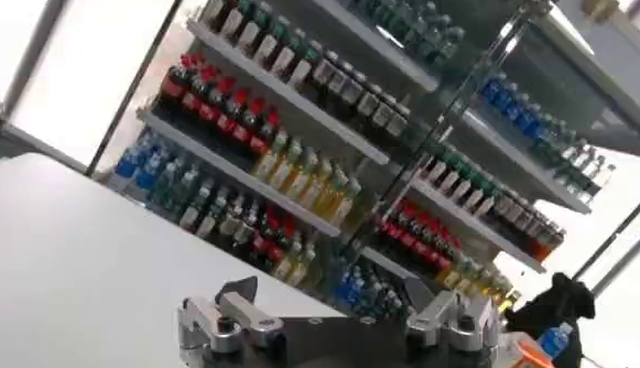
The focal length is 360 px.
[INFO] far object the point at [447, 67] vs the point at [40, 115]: the point at [40, 115]
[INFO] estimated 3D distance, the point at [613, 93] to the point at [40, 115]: 2.65 meters
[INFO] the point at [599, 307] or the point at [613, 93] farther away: the point at [599, 307]
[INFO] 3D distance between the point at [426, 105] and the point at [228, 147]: 0.79 meters
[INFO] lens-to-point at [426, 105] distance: 1.44 meters
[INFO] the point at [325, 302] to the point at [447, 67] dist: 1.09 meters
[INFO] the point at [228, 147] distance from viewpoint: 1.40 meters
